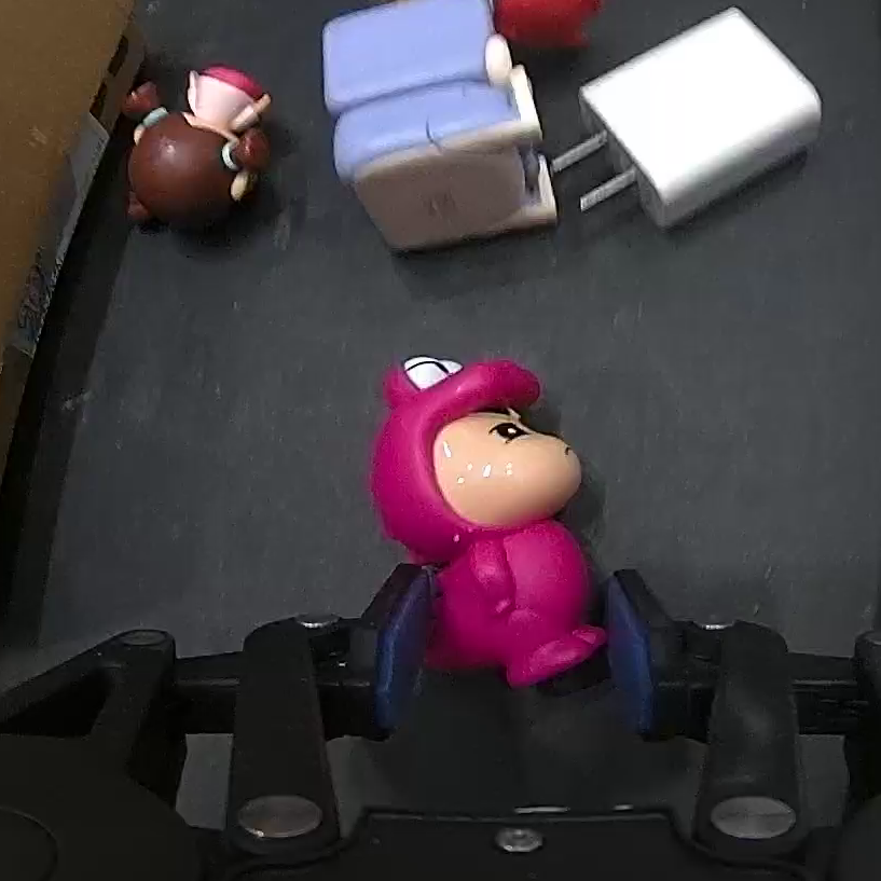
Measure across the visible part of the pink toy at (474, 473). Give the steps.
Physical span ≈ 5.3 cm
Edge pixels: (459, 365), (503, 668)
Span in pixels = √((503 − 459)² + (668 − 365)²) = 306 px
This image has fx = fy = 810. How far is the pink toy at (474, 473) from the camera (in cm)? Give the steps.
Distance from the camera = focal length × physical span / span in pixels = 810 × 5.3 / 306 = 14.0 cm
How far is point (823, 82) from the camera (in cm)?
19.7
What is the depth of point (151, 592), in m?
0.18
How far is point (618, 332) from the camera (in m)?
0.19
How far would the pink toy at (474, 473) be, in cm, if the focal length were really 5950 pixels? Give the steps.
Distance from the camera = focal length × physical span / span in pixels = 5950 × 5.3 / 306 = 103.1 cm
